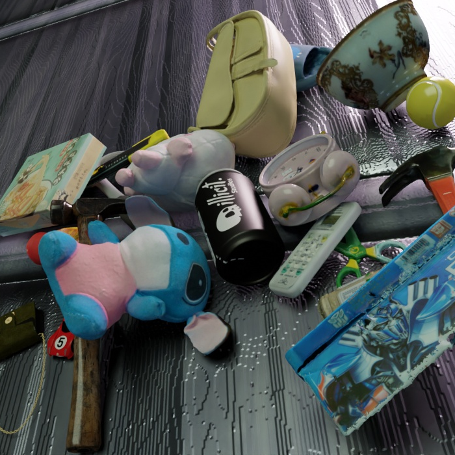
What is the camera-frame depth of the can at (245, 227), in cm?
71.0
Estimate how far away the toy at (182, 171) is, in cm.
77.8
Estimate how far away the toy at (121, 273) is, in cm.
66.0
